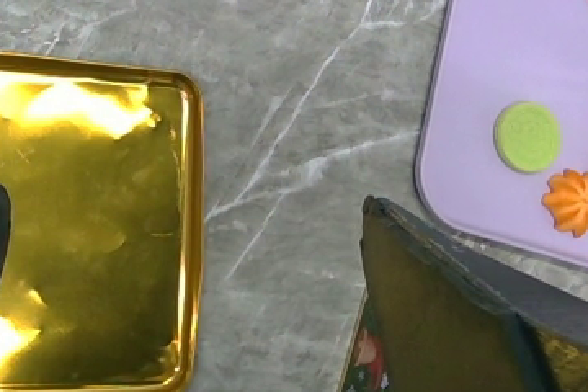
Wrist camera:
Question: Panning which way, right or left, would carry the gold tray seen at column 92, row 144 out of view before it ever reaches the centre?
Answer: right

Question: Sorting the image centre and the gold tray seen at column 92, row 144 by x descending, which comes first, the object or the centre?
Answer: the centre

Question: In a left-to-right scan of the image, is the lavender tray seen at column 525, row 33 met after or before the midpoint?
Answer: after

